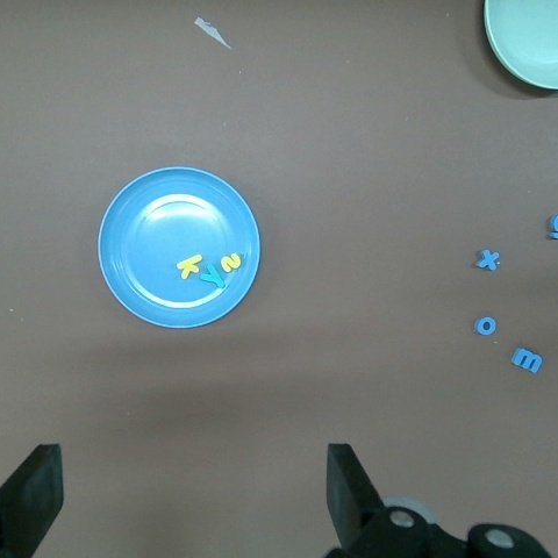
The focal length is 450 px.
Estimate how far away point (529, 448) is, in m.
0.63
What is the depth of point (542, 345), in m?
0.61
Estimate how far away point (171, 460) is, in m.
0.61
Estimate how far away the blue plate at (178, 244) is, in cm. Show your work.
True size ≈ 19.8 cm
Edge pixels: (98, 247), (259, 247)
Size in the image = 259 − 98 = 161 px
Distance = focal length × true size / size in the image = 450 × 19.8 / 161 = 55.3 cm
